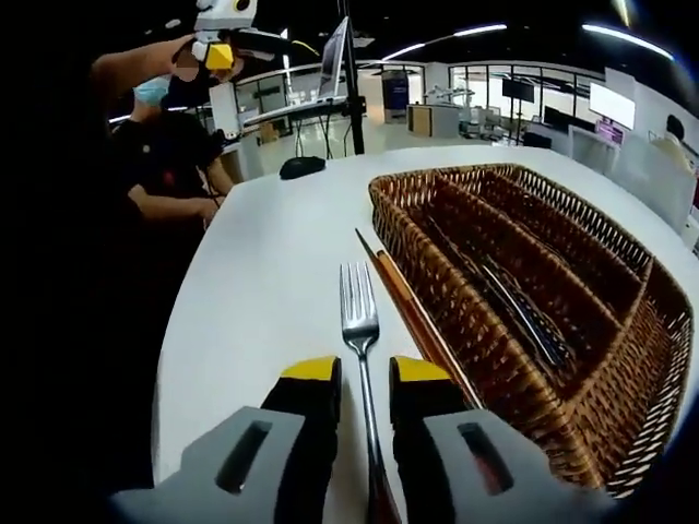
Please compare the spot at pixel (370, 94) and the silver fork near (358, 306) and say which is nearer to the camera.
silver fork near (358, 306)
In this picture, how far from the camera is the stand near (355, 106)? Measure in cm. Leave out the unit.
63.8
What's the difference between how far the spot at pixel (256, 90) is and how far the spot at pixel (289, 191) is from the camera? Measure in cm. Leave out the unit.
437.7
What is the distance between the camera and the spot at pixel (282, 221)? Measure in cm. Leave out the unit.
29.9
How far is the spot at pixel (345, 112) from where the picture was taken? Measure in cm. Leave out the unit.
62.6
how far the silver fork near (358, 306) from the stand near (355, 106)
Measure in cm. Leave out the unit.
70.4
